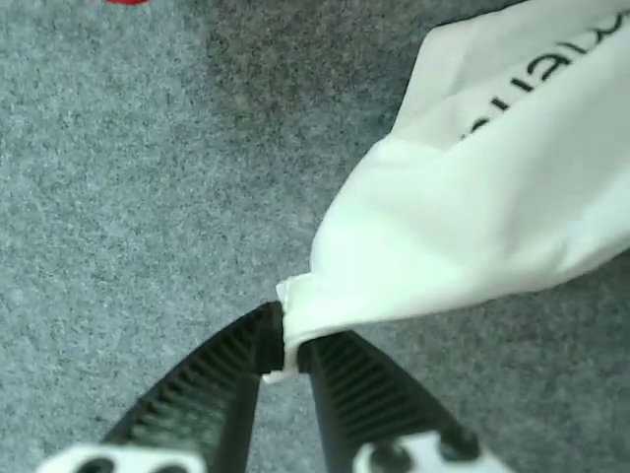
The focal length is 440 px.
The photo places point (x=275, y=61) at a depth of 0.18 m.
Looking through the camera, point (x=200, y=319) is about 0.22 m away.
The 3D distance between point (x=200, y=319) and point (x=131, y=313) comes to 0.04 m.
